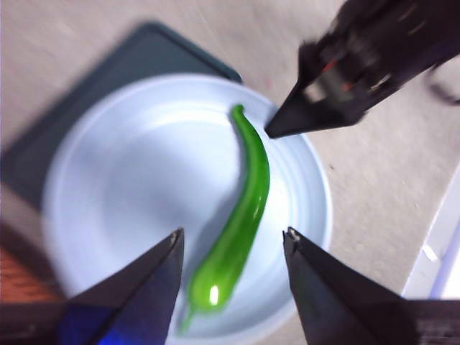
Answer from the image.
[request] Along the approach axis, how far is the pepper @ (241, 215) ahead of the jaws?
[reply] Around 0.116 metres
[request] In the left-right direction, how far is the pepper @ (241, 215) from the fingers?
[reply] Right 0.005 metres
